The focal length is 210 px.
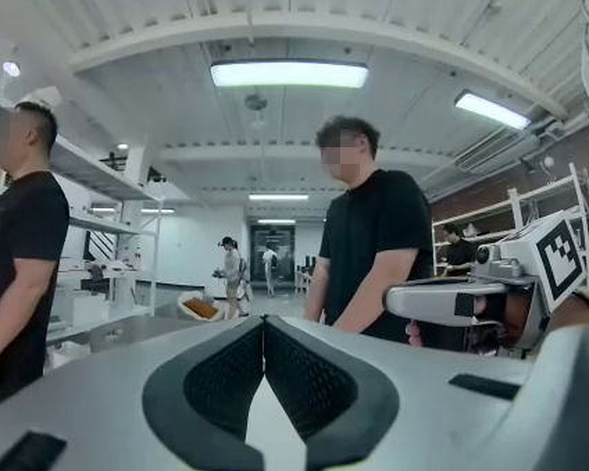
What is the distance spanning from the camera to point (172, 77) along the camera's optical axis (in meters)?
1.488

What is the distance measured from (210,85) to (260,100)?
0.706 meters

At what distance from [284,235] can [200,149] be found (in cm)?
326.8

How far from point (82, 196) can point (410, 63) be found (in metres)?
5.688

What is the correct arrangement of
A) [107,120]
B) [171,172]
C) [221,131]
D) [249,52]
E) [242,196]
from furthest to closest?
[242,196] → [171,172] → [221,131] → [107,120] → [249,52]

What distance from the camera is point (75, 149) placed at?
879mm

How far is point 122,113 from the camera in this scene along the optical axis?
5.722 ft

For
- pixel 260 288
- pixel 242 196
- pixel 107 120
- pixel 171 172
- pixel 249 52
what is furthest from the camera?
pixel 260 288

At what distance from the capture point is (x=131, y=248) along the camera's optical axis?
5.908 ft

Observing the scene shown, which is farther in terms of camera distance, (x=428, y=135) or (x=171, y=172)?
(x=171, y=172)

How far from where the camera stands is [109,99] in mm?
1464

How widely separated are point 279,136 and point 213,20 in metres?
1.837

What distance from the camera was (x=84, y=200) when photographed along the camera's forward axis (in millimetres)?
3005

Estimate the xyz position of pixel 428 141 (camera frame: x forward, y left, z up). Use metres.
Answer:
(2.853, -2.117, 1.391)

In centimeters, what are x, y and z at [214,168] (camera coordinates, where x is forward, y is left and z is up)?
(359.1, 147.3, 123.2)

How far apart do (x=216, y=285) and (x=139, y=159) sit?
12.630 ft

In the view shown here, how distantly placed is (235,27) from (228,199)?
4131 mm

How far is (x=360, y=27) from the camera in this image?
1061 mm

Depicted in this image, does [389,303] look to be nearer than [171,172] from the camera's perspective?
Yes

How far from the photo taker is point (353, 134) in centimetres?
74.9

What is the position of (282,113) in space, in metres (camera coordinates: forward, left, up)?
(2.254, 0.112, 1.450)

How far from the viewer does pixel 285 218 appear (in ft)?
17.271
